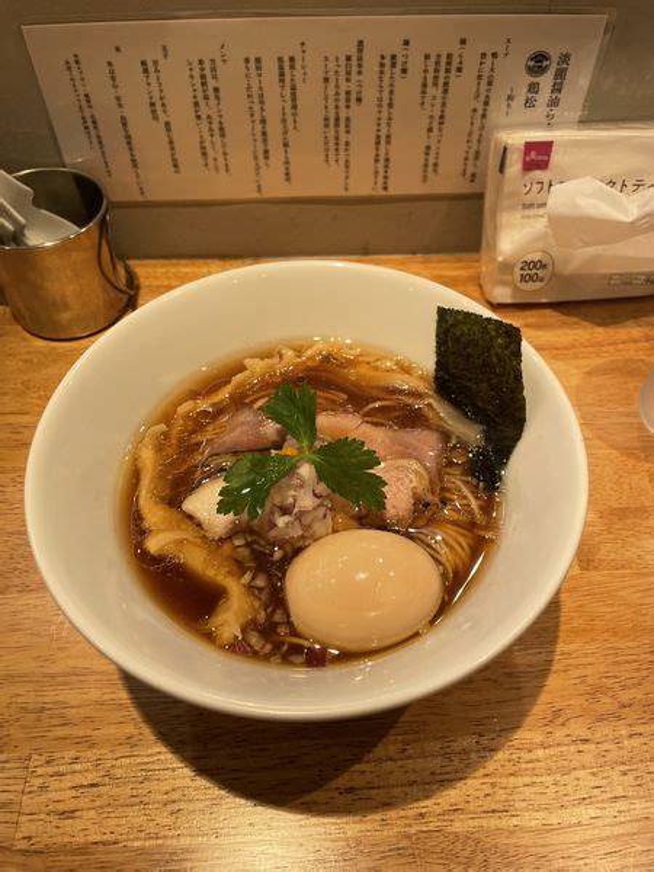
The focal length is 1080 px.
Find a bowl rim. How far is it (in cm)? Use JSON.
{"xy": [304, 708], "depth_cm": 35.2}
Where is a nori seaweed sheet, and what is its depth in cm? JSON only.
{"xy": [483, 382], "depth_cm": 45.4}
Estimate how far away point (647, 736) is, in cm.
42.3
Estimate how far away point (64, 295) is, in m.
0.55
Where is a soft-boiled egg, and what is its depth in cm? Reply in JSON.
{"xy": [362, 590], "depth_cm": 41.0}
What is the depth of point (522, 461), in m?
0.44
